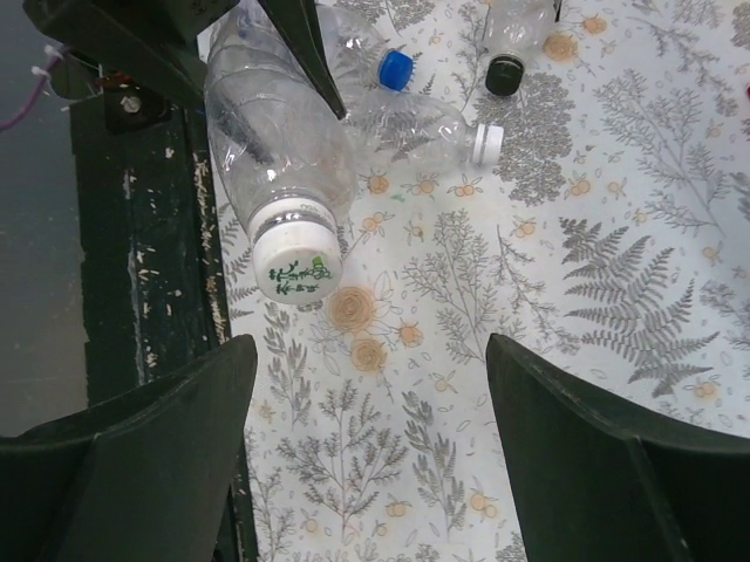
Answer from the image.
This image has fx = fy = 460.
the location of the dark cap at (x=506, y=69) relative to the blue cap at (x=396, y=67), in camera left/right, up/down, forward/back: 9.3 cm to the right, 0.5 cm down and 0.7 cm back
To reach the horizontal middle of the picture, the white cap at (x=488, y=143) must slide left.
